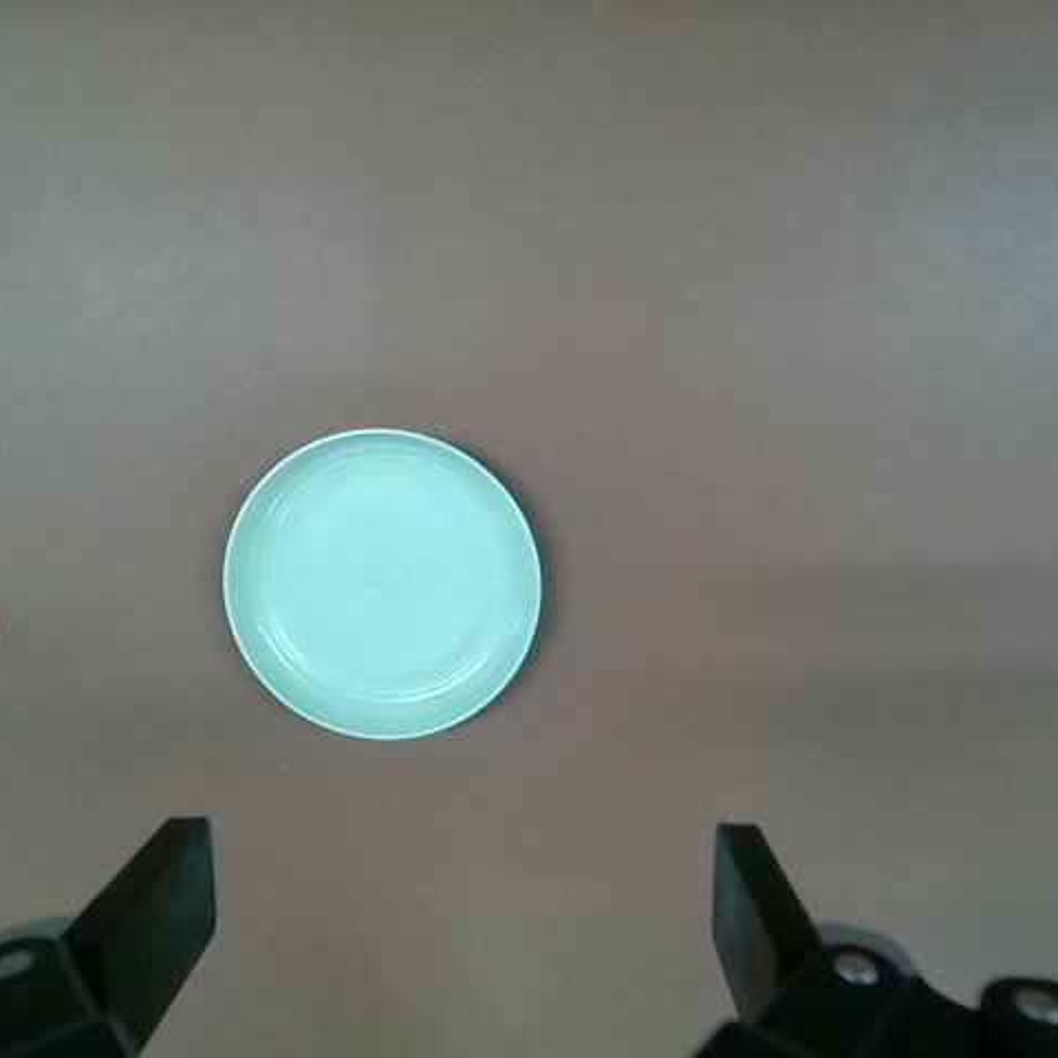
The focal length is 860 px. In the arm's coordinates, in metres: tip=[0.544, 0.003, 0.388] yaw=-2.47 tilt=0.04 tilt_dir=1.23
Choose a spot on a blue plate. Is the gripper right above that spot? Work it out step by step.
Blue plate: at (382, 571)
Where the gripper would land: (523, 547)
Error right in the picture ≈ -0.091 m
Error up in the picture ≈ -0.017 m
Picture right, in the arm's axes = (cos(yaw), sin(yaw)) = (cos(-2.47), sin(-2.47)) = (-0.783, -0.622)
Picture up, in the arm's axes = (-sin(yaw), cos(yaw)) = (0.622, -0.783)
Move = error right × picture right + error up × picture up = -0.091 × (-0.783, -0.622) + (-0.017) × (0.622, -0.783) = (0.061, 0.070) m
New position = tip + move = (0.544, 0.003) + (0.061, 0.070) = (0.605, 0.073) m
Length of the move = √(0.061² + 0.070²) = 0.093 m
Lined up (within 0.02 m)? 0.093 ≥ 0.02, so no
